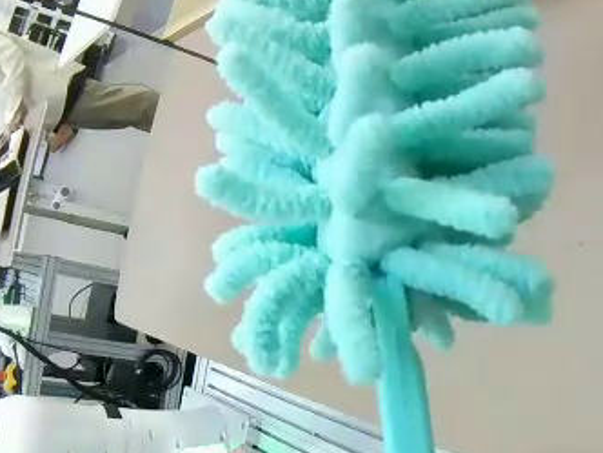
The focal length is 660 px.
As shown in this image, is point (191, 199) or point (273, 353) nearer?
point (273, 353)

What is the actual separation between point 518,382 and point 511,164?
1.200ft

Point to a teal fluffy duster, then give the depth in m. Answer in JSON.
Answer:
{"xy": [364, 135], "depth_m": 0.136}

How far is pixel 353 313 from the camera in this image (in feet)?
0.464

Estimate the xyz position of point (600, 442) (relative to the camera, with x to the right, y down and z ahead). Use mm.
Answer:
(202, 145, 394)

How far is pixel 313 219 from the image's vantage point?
152 mm

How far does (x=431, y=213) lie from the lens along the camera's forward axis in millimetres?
134

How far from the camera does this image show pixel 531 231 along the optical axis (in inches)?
19.13

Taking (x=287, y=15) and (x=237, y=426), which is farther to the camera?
(x=237, y=426)

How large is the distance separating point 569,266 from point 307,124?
0.361 meters

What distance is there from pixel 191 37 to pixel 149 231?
36.0cm

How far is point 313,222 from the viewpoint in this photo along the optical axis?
15.5 cm

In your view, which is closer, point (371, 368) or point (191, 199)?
point (371, 368)

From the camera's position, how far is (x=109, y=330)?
10.027 feet

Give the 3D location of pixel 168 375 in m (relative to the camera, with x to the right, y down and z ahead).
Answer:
(-0.596, 0.636, 2.782)

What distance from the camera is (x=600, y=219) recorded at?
1.434ft

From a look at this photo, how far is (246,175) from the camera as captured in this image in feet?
0.524

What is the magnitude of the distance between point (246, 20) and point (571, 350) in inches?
14.49
